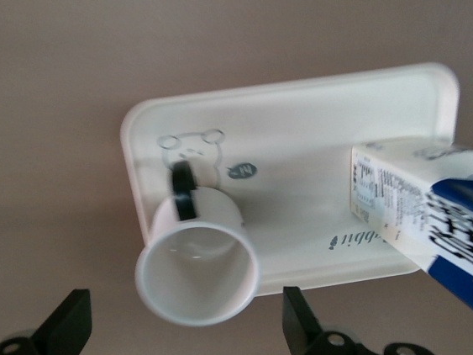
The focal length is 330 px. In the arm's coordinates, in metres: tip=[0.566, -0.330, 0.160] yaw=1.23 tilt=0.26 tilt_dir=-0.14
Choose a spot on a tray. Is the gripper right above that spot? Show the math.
Tray: at (291, 126)
Spot straight below the gripper: (189, 221)
Offset right in the image ≈ 0.097 m
Offset up in the image ≈ 0.050 m
Image right, in the arm's axes = (cos(yaw), sin(yaw)) = (cos(1.23), sin(1.23)) = (0.334, 0.942)
Image up, in the arm's axes = (-sin(yaw), cos(yaw)) = (-0.942, 0.334)
Move = offset right × image right + offset up × image up = 0.097 × (0.334, 0.942) + 0.050 × (-0.942, 0.334) = (-0.015, 0.108) m
New position = tip + move = (0.566, -0.330) + (-0.015, 0.108) = (0.551, -0.222) m
Length of the move = √((-0.015)² + 0.108²) = 0.109 m
Lined up (within 0.02 m)? 0.109 ≥ 0.02, so no
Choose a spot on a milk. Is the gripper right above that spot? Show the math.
Milk: at (417, 209)
Spot straight below the gripper: (189, 221)
Offset right in the image ≈ 0.170 m
Offset up in the image ≈ 0.003 m
Image right, in the arm's axes = (cos(yaw), sin(yaw)) = (cos(1.23), sin(1.23)) = (0.334, 0.942)
Image up, in the arm's axes = (-sin(yaw), cos(yaw)) = (-0.942, 0.334)
Move = offset right × image right + offset up × image up = 0.170 × (0.334, 0.942) + 0.003 × (-0.942, 0.334) = (0.054, 0.161) m
New position = tip + move = (0.566, -0.330) + (0.054, 0.161) = (0.620, -0.169) m
Length of the move = √(0.054² + 0.161²) = 0.170 m
Lined up (within 0.02 m)? 0.170 ≥ 0.02, so no
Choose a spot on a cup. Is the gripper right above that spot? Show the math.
Cup: at (197, 273)
Spot straight below the gripper: (189, 221)
Offset right in the image ≈ 0.005 m
Offset up in the image ≈ -0.088 m
Image right, in the arm's axes = (cos(yaw), sin(yaw)) = (cos(1.23), sin(1.23)) = (0.334, 0.942)
Image up, in the arm's axes = (-sin(yaw), cos(yaw)) = (-0.942, 0.334)
Move = offset right × image right + offset up × image up = 0.005 × (0.334, 0.942) + (-0.088) × (-0.942, 0.334) = (0.085, -0.025) m
New position = tip + move = (0.566, -0.330) + (0.085, -0.025) = (0.651, -0.355) m
Length of the move = √(0.085² + (-0.025)²) = 0.089 m
Lined up (within 0.02 m)? 0.089 ≥ 0.02, so no
